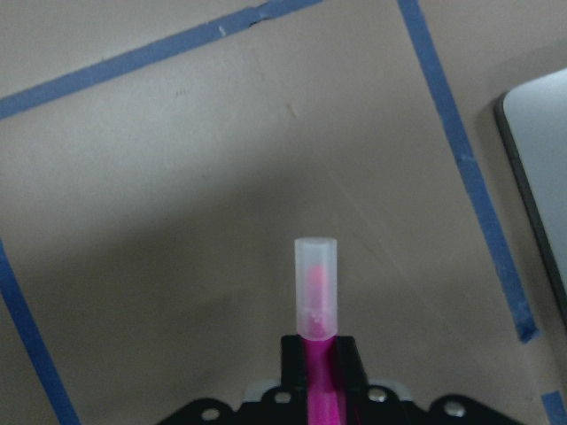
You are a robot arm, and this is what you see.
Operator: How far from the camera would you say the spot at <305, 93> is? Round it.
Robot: About 20cm.
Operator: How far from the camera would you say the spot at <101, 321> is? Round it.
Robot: About 20cm.
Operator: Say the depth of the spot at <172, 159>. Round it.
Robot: About 20cm.
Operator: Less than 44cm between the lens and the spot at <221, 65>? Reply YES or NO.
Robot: YES.
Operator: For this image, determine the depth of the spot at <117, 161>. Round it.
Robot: About 20cm.
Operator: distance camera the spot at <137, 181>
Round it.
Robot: About 20cm.
